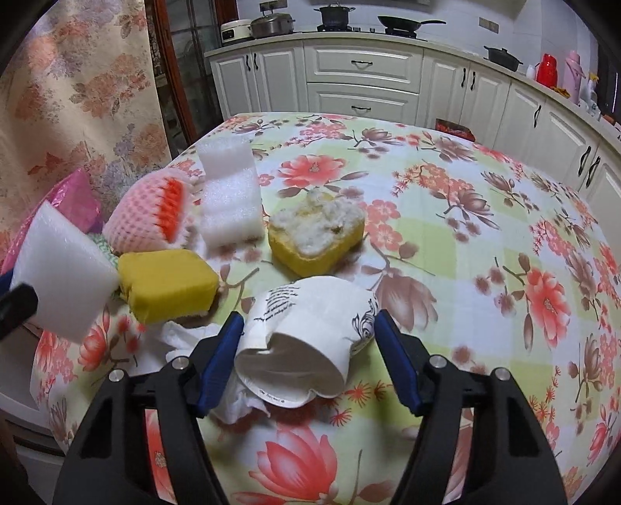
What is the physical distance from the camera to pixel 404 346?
0.08 metres

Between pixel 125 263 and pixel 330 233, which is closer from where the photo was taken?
pixel 125 263

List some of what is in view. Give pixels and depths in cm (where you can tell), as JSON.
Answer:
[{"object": "crumpled tissue", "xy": [186, 337], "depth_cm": 11.9}, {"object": "crumpled white paper cup", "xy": [310, 329], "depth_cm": 9.2}, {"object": "yellow sponge", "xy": [167, 284], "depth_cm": 12.2}, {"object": "pink foam net", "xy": [151, 210]}]

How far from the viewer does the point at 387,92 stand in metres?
1.17

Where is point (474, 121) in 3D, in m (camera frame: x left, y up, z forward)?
(-1.044, 0.845, 1.063)

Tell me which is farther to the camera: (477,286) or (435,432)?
(477,286)

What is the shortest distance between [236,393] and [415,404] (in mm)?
81

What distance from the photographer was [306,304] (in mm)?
106

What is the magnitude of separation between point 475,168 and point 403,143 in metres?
0.11

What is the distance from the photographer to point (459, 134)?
1.05 meters

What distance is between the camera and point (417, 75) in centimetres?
101.1

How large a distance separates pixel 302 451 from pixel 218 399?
0.07m

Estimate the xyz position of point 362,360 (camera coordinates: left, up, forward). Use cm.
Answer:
(-3.3, -6.4, 13.4)

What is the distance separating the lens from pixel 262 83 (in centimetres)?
134.5

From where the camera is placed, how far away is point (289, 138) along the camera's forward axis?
32.0cm

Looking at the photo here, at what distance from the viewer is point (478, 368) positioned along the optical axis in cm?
11.8

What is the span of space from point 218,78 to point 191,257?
1907 millimetres

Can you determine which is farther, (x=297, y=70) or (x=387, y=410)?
(x=297, y=70)
